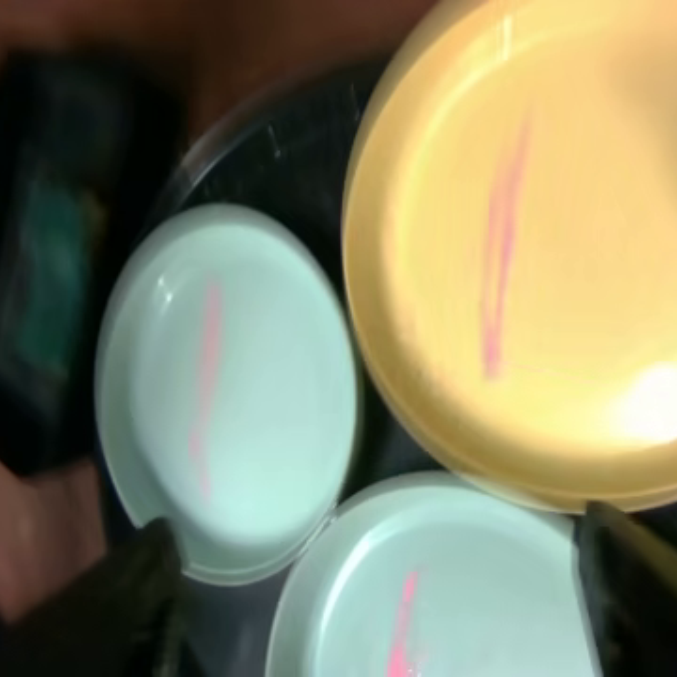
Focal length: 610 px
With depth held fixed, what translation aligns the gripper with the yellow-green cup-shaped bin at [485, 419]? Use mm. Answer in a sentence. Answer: The camera can't see the yellow-green cup-shaped bin from here.
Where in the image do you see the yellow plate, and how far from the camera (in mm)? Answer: [623, 245], 212 millimeters
